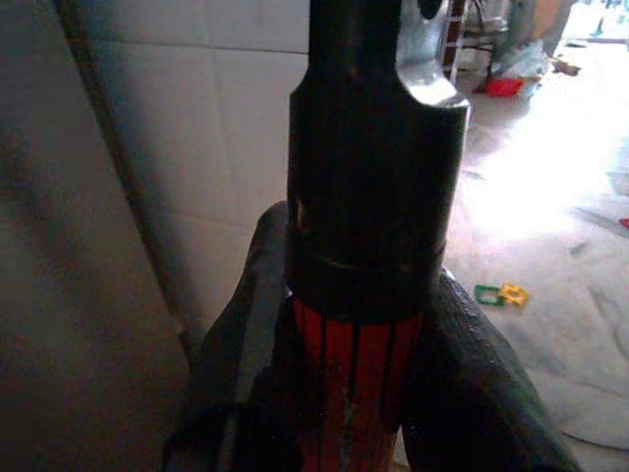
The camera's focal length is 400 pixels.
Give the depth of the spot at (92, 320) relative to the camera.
485 mm
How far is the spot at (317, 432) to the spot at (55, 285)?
453 mm
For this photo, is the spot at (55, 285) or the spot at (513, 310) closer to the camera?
the spot at (55, 285)
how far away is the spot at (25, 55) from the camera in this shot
360 mm
